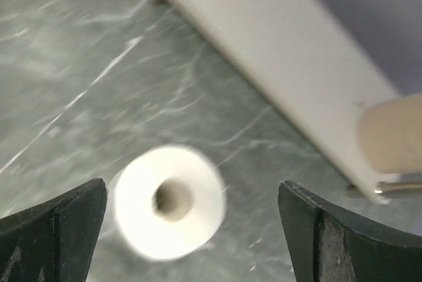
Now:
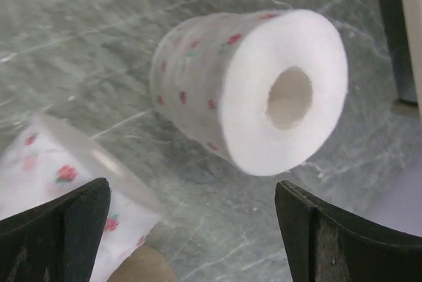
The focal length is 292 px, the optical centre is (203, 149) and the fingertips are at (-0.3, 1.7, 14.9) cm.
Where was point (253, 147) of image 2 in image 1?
[150, 237]
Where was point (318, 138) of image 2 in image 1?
[211, 225]
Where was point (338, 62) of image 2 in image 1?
[204, 169]
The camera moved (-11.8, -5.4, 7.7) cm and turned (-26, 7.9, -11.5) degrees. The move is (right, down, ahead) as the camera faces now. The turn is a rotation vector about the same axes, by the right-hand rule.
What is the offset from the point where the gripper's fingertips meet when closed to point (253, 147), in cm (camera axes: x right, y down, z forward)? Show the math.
Match in image 1: (150, 237)
Lens distortion: small
Without the rotation = (150, 237) rotated by (26, -7.9, 11.5) degrees = (105, 86)
Parallax in x = 105 - 253 = -148 px
Pixels from centre = 105 - 203 = -98 px
Depth = (focal length · move right - pixels from centre · move ahead) / parallax = (292 · (-11.8) - (-98) · 7.7) / (-148) = (-3445.6 - (-754.6)) / (-148) = -2691 / (-148) = 18.2 cm
Right of the camera = (x - centre x) · depth / focal length = (253 - 203) · 18.2 / 292 = 3.1 cm
Down from the camera = (y - centre y) · depth / focal length = (147 - 149) · 18.2 / 292 = -0.1 cm
From the fingertips = (right, down, depth) - fingertips = (3.1, -0.1, 18.2) - (-0.3, 1.7, 14.9) = (3.4, -1.8, 3.3) cm
Is that point where the fingertips would close? no
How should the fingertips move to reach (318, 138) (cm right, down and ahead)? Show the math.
Match in image 1: (211, 225)
Lens distortion: small
Without the rotation = (211, 225) rotated by (26, -7.9, 11.5) degrees = (169, 87)
Parallax in x = 169 - 318 = -149 px
Pixels from centre = 169 - 203 = -34 px
Depth = (focal length · move right - pixels from centre · move ahead) / parallax = (292 · (-11.8) - (-34) · 7.7) / (-149) = (-3445.6 - (-261.8)) / (-149) = -3183.8 / (-149) = 21.4 cm
Right of the camera = (x - centre x) · depth / focal length = (318 - 203) · 21.4 / 292 = 8.4 cm
Down from the camera = (y - centre y) · depth / focal length = (138 - 149) · 21.4 / 292 = -0.8 cm
From the fingertips = (right, down, depth) - fingertips = (8.4, -0.8, 21.4) - (-0.3, 1.7, 14.9) = (8.7, -2.5, 6.5) cm
Is that point where the fingertips would close? no
